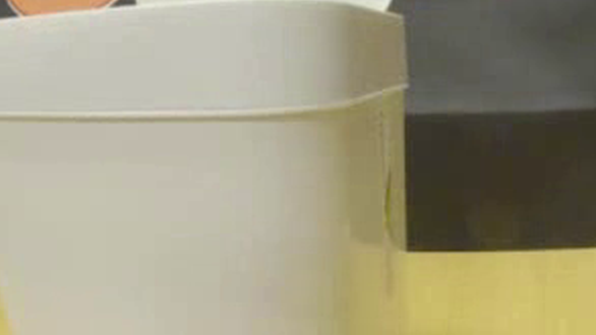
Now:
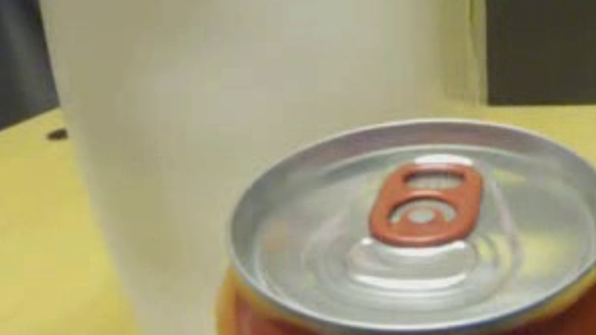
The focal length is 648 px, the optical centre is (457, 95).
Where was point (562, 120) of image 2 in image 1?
[489, 269]
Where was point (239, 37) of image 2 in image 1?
[156, 239]
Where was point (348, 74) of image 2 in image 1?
[262, 280]
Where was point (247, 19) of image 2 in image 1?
[163, 223]
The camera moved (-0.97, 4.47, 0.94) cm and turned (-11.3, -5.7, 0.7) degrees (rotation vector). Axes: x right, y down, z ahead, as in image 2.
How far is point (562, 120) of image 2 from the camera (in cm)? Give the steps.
In image 1: (489, 269)
Lens distortion: too large to triangulate
Estimated depth ~ 72.9 cm
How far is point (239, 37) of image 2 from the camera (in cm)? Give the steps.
In image 1: (156, 239)
Lens distortion: too large to triangulate
Estimated depth ~ 24.4 cm
